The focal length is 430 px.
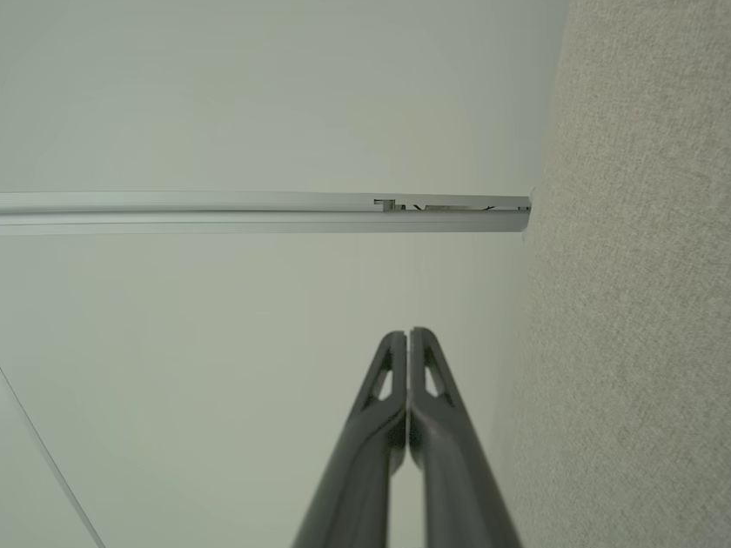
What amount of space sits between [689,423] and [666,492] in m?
0.038

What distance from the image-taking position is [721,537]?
0.143 metres

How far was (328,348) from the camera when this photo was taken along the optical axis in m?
0.594

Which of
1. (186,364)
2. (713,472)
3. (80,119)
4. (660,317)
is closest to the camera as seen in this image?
(713,472)

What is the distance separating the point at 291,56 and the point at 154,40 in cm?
13.9

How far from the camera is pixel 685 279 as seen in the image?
0.568 ft

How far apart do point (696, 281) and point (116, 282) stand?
1.996 ft

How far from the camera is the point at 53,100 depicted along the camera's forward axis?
495 mm

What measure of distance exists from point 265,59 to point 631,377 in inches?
17.85

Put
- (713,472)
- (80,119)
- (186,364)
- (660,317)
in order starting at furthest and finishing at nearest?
(186,364) → (80,119) → (660,317) → (713,472)

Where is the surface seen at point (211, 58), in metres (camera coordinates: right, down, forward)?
(-0.158, -0.223, 0.473)

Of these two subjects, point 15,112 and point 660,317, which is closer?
point 660,317

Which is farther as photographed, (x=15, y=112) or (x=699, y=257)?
(x=15, y=112)

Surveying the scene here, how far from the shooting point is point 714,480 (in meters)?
0.149

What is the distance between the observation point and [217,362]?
59.3cm

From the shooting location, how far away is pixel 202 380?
0.603 m

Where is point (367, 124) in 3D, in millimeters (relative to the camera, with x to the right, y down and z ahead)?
(3, -168, 500)

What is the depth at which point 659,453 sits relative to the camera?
183 mm

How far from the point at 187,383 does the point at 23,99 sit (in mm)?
379

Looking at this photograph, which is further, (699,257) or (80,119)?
(80,119)

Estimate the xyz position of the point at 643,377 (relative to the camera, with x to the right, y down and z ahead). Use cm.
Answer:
(13.9, 5.1, 20.0)

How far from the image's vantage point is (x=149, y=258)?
55.9 cm

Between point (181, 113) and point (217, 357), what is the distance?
303mm
